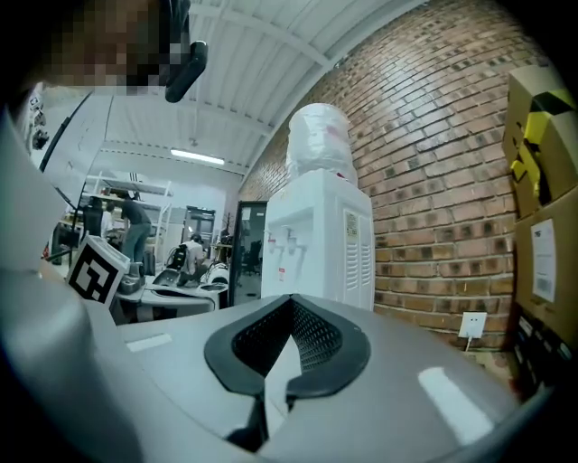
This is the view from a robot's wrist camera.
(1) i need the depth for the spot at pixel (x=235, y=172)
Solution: 3.61 meters
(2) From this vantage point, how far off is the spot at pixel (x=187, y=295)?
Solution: 0.16 meters
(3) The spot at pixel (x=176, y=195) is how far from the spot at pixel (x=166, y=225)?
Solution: 0.99 meters
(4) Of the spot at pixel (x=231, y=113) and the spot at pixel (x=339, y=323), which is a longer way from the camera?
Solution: the spot at pixel (x=231, y=113)
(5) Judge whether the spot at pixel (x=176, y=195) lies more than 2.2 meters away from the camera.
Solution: yes
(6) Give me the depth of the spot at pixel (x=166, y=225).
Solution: 2.63 meters
